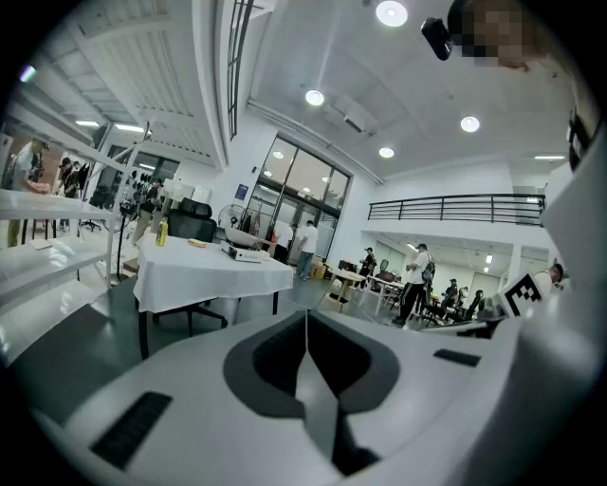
**Question:** Please tell me the depth of the spot at x=191, y=244 as seen from the camera.
**Answer:** About 0.95 metres from the camera.

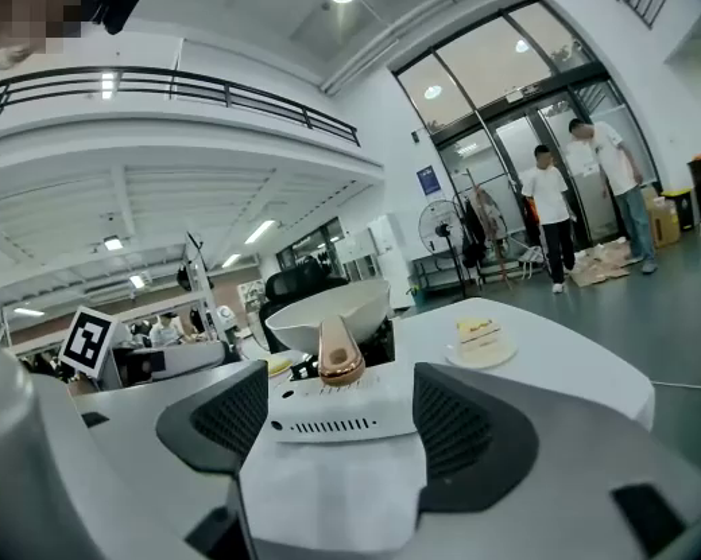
**Question:** Please tell me the depth of the spot at x=212, y=101 as seen from the camera.
**Answer:** About 1.52 metres from the camera.

